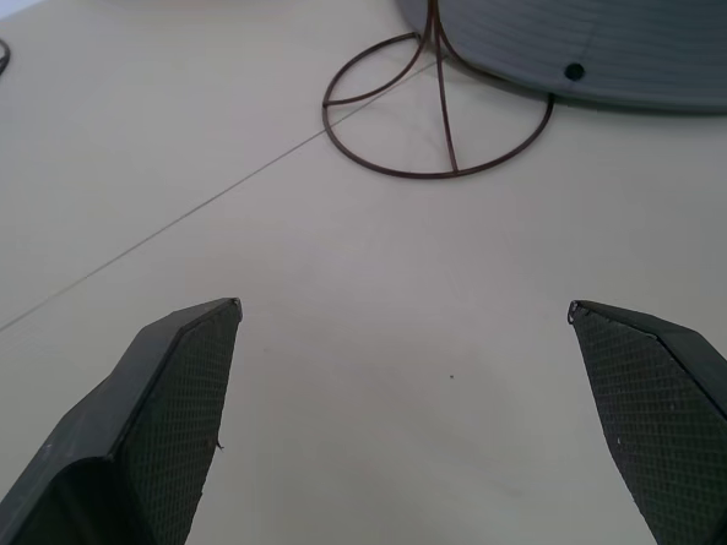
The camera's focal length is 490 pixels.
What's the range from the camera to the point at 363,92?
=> 33.1 centimeters.
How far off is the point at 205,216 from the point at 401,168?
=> 12.0 centimeters.
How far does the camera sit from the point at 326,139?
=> 31.2 centimeters.
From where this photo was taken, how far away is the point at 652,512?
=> 7.4 centimeters.
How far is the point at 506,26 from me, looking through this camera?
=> 31.8 centimeters.
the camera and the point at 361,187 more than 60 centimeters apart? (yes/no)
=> No.
